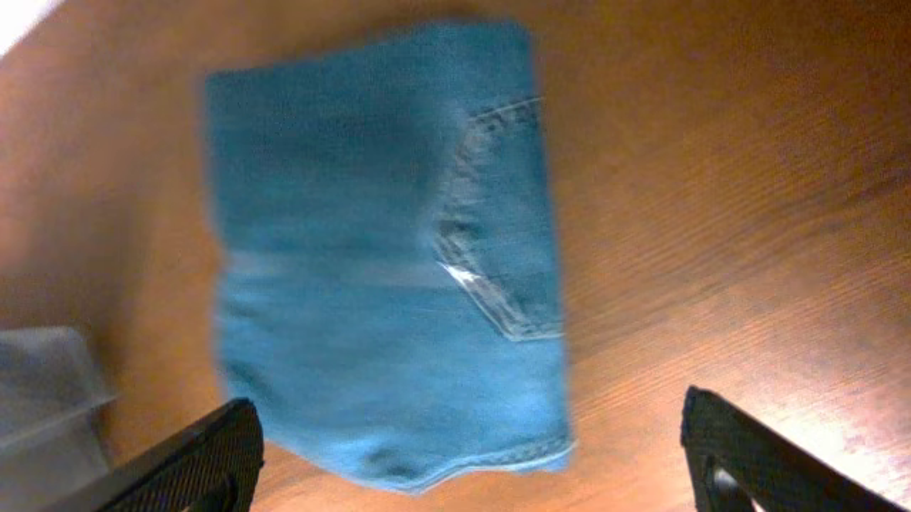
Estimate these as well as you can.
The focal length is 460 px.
1. Determine if the denim at pixel (x=390, y=310) is positioned left of the end effector. (yes/no)
yes
2. Measured only along the gripper's pointing direction, how far away from the fingertips is the denim at pixel (x=390, y=310) (m)? Digits only.
0.157
